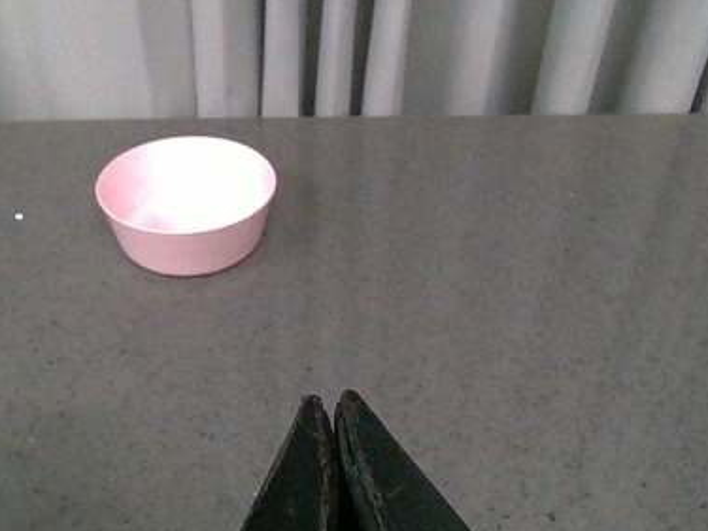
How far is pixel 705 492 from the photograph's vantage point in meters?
0.383

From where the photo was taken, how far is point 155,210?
0.534m

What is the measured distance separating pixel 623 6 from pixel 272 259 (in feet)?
1.274

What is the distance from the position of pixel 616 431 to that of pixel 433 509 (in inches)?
14.17

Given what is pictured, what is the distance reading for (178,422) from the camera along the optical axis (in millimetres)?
389

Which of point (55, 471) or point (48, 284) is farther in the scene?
point (48, 284)

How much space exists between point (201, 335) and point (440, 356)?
0.461 feet

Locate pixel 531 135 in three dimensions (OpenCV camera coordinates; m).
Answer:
(0.153, -0.115, 0.676)

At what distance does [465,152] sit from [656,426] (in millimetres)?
298

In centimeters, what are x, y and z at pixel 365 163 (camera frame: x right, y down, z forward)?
(0.8, -8.4, 61.9)

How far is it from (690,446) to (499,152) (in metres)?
0.310

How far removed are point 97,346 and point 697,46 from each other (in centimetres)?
55.5

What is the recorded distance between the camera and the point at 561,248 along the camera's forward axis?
539mm

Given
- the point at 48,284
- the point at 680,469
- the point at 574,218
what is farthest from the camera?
the point at 574,218

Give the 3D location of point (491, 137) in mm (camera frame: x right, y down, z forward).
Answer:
(118, -112, 669)

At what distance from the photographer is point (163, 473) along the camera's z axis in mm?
364

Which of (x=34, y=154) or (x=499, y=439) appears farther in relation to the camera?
(x=34, y=154)

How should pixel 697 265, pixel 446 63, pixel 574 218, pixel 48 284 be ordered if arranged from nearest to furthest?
pixel 48 284 → pixel 697 265 → pixel 574 218 → pixel 446 63

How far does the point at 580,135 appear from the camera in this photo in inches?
26.79

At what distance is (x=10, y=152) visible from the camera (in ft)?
1.975

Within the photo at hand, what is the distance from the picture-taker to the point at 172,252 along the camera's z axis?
1.520 ft

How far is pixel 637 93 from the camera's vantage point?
0.710 metres

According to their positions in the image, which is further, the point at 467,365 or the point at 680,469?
the point at 467,365
